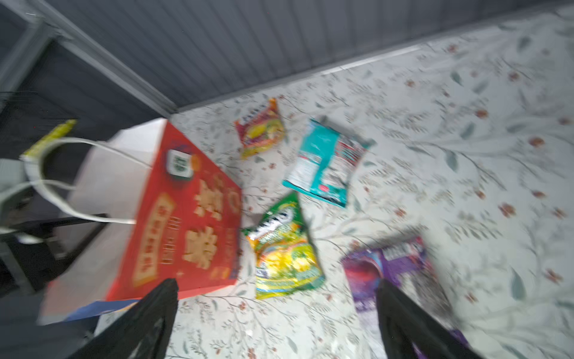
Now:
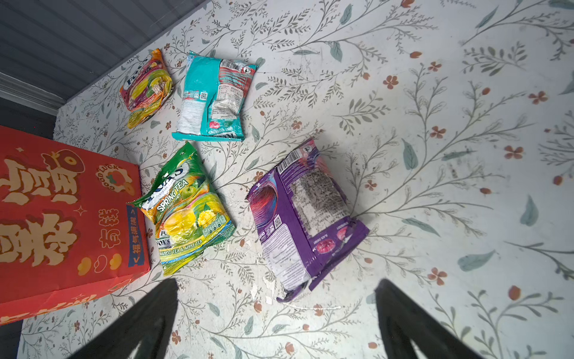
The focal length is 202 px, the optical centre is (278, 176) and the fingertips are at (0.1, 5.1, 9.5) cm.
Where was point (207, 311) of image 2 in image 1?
[285, 343]
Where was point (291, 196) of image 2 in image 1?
[397, 285]
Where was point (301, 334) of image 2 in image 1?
out of view
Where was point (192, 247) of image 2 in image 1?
[285, 285]
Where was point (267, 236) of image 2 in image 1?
[365, 309]
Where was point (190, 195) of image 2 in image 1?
[291, 240]
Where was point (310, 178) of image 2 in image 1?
[420, 278]
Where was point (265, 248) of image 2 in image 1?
[363, 319]
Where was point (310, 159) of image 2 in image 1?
[420, 260]
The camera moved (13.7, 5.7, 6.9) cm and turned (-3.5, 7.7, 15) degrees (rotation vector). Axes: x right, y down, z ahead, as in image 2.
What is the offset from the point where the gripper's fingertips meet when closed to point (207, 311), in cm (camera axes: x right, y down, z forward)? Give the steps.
Match in image 1: (285, 343)
Lens distortion: small
With the camera's turn undone = (285, 343) rotated by (3.5, -7.7, -15) degrees = (298, 318)
Parallax in x = 298 - 207 = 91 px
Pixels from centre = 298 - 278 = 20 px
Depth = (focal length * move right - pixels from centre * move ahead) / parallax = (202 * 13.7 - 20 * 6.9) / 91 = (2767.4 - 138) / 91 = 2629.4 / 91 = 28.9 cm
Right of the camera ~ -10.2 cm
Down from the camera ~ 18.1 cm
From the fingertips = (right, down, depth) - fingertips = (-10.2, 18.1, 28.9) - (0.1, 5.1, 9.5) = (-10.3, 13.0, 19.4) cm
Would closing now pinch that exact spot? no
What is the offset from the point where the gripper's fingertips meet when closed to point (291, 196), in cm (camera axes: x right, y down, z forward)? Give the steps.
Match in image 1: (397, 285)
Lens distortion: small
With the camera's turn undone = (397, 285) rotated by (3.5, -7.7, -15) degrees = (381, 235)
Parallax in x = 381 - 291 = 90 px
Pixels from centre = 381 - 278 = 103 px
Depth = (focal length * move right - pixels from centre * move ahead) / parallax = (202 * 13.7 - 103 * 6.9) / 90 = (2767.4 - 710.7) / 90 = 2056.7 / 90 = 22.9 cm
Right of the camera = (x - centre x) * depth / focal length = (291 - 278) * 22.9 / 202 = 1.5 cm
Down from the camera = (y - centre y) * depth / focal length = (196 - 176) * 22.9 / 202 = 2.3 cm
From the fingertips = (right, down, depth) - fingertips = (1.5, 2.3, 22.9) - (0.1, 5.1, 9.5) = (1.4, -2.8, 13.4) cm
Would closing now pinch that exact spot? no
